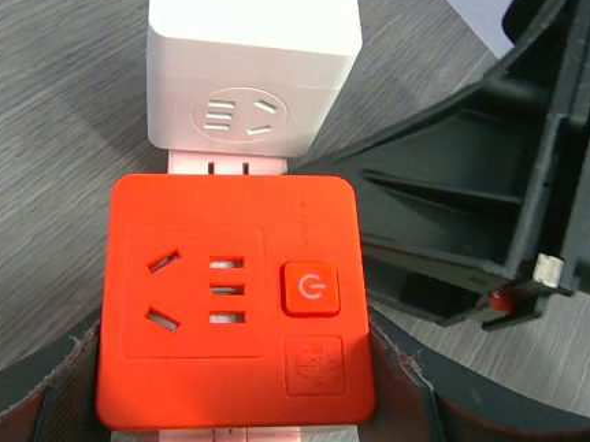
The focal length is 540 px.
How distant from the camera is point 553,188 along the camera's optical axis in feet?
0.566

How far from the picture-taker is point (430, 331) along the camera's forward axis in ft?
0.845

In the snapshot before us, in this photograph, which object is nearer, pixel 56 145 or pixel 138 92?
pixel 56 145

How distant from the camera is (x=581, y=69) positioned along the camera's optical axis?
17.1 centimetres

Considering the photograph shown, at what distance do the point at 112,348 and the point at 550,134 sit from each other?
0.451ft

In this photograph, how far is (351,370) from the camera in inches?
4.57

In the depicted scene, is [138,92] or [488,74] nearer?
[488,74]

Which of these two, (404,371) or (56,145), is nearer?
(404,371)

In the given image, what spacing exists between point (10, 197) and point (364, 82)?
192 mm

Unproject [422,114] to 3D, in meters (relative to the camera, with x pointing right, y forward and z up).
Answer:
(0.040, 0.176, 0.034)

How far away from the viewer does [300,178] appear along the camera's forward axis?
0.429ft

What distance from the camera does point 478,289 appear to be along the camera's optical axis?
0.169m

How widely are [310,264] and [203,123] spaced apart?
0.072 meters

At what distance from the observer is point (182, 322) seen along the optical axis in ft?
0.373

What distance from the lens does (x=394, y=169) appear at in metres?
0.177

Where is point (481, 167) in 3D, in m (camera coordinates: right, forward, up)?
(0.059, 0.176, 0.017)

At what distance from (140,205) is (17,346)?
0.085 metres
